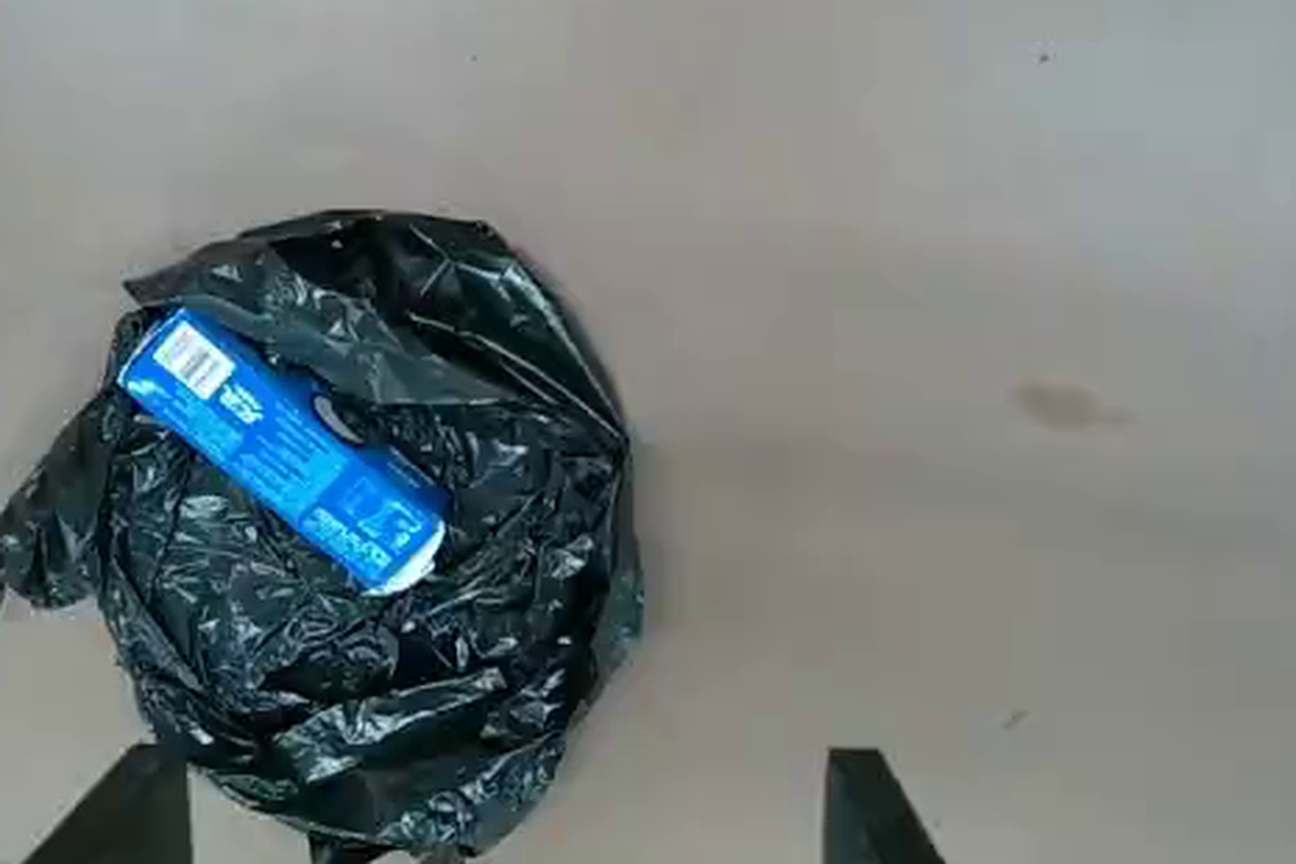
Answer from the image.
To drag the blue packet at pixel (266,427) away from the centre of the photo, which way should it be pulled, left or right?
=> Left.
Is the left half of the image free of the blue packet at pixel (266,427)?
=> No.
